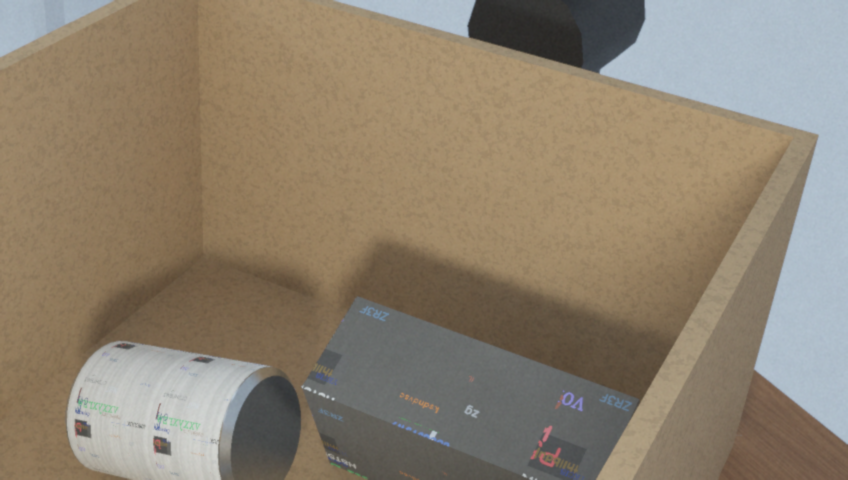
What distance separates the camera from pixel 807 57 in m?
3.57

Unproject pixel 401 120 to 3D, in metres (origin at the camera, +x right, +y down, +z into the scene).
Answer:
(-0.014, -0.073, 0.784)

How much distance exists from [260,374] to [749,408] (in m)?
0.34

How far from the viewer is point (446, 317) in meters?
0.84

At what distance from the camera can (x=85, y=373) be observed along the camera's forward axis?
27.46 inches

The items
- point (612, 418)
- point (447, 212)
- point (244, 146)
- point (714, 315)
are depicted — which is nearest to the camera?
point (714, 315)

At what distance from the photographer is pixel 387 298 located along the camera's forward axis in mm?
858

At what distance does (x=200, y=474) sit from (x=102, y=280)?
0.20 m

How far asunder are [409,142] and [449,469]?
21.5 centimetres

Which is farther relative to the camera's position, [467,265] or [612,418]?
[467,265]

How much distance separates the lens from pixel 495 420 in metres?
0.66

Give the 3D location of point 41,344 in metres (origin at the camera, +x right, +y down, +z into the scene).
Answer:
(-0.231, 0.063, 0.776)

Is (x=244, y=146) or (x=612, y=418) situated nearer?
(x=612, y=418)

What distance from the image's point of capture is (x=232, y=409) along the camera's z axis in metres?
0.65

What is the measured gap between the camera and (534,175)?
2.489 feet

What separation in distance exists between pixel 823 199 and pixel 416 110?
2.32 meters

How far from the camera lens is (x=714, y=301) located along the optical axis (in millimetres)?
541

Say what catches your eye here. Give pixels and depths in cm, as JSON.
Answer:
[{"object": "box", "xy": [454, 406], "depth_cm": 66.4}]
